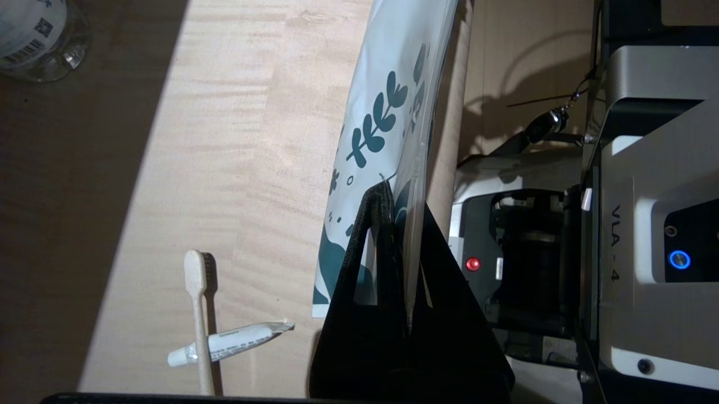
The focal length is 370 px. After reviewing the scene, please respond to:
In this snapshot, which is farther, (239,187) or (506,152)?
(506,152)

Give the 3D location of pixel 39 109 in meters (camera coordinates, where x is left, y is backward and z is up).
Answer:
(0.234, -0.264, 0.073)

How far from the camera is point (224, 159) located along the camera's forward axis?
24.0 centimetres

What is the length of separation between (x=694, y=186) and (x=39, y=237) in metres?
0.420

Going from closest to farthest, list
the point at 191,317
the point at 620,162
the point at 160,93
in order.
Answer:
the point at 191,317
the point at 160,93
the point at 620,162

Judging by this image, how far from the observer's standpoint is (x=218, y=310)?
220mm

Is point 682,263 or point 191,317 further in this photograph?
point 682,263

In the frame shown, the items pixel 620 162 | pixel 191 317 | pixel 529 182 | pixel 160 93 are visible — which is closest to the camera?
pixel 191 317

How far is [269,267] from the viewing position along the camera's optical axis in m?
0.222

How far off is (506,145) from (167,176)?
0.669 metres

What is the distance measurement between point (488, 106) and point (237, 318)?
96.0cm

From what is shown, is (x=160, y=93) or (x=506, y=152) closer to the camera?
(x=160, y=93)

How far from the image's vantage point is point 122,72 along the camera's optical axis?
0.862ft

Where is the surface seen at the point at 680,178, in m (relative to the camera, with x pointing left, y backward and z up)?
(-0.197, -0.224, 0.019)

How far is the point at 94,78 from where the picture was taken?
10.40 inches

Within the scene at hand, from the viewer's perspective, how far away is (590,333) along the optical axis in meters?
0.307

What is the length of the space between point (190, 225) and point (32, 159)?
0.133m

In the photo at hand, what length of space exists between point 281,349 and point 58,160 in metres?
0.206

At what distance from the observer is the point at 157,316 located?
0.731 ft

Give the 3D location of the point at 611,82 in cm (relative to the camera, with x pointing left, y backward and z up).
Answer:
(-22.4, -32.5, 11.3)

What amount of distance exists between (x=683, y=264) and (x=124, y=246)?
1.394 feet

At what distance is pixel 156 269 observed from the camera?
22.9 cm

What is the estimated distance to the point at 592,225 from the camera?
0.323m
